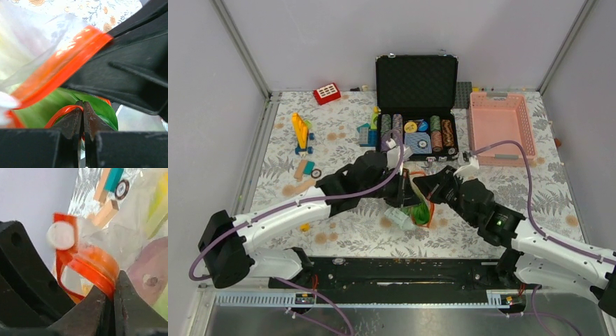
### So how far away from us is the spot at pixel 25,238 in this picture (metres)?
0.166 m

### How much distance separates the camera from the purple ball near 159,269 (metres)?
0.184 m

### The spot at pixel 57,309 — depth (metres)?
0.158 m

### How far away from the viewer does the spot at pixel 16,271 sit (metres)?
0.153 m

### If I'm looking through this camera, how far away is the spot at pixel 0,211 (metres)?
0.754 m

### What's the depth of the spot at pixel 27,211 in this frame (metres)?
0.784 m

